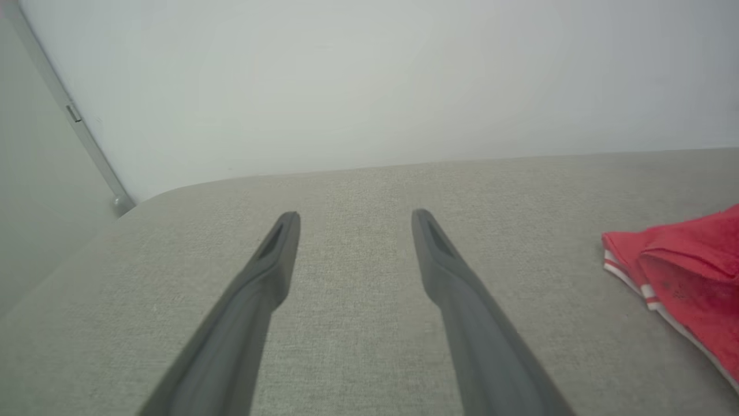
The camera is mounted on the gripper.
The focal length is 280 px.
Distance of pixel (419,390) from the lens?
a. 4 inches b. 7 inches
b. 7 inches
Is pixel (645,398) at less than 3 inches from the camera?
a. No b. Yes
a. No
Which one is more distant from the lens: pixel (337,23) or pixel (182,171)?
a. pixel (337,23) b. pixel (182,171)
b. pixel (182,171)
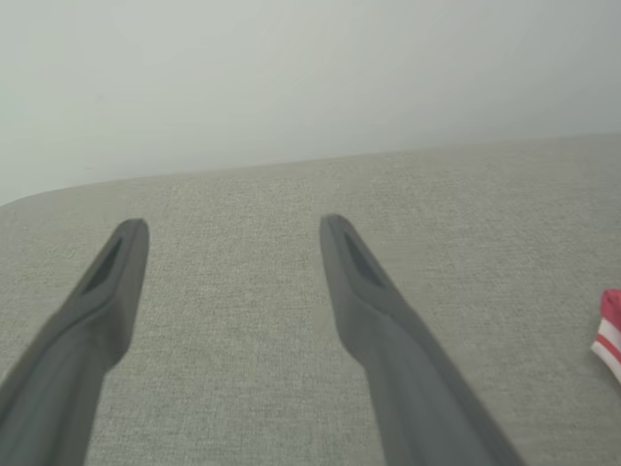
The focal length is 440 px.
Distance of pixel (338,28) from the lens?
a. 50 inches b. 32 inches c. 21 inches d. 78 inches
c. 21 inches
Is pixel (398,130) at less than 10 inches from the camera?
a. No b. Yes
a. No
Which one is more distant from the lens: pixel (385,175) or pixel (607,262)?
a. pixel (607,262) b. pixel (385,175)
b. pixel (385,175)
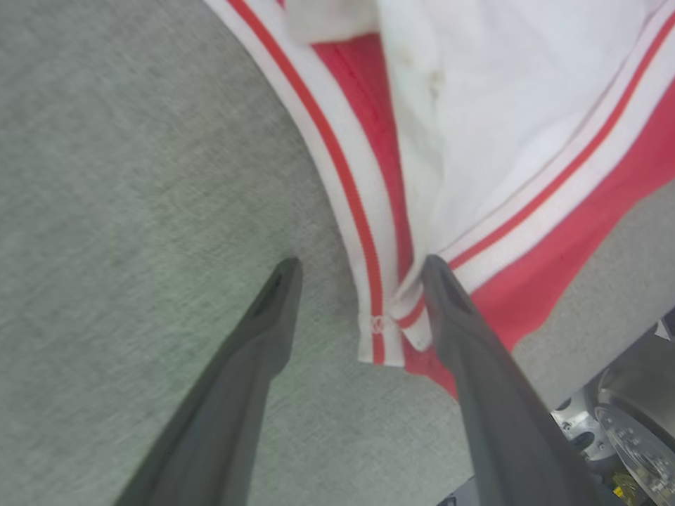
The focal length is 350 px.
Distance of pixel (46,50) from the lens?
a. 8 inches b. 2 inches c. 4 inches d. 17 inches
c. 4 inches
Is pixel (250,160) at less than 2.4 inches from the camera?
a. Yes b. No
b. No
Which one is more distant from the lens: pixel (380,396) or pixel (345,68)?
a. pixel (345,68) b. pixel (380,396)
b. pixel (380,396)
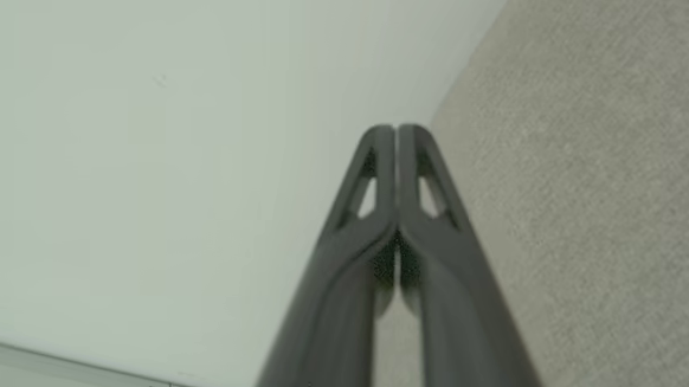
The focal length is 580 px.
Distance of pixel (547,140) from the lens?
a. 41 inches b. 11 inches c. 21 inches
b. 11 inches
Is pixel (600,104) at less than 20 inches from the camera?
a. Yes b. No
a. Yes
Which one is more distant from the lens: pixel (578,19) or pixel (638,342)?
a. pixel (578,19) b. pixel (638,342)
a. pixel (578,19)
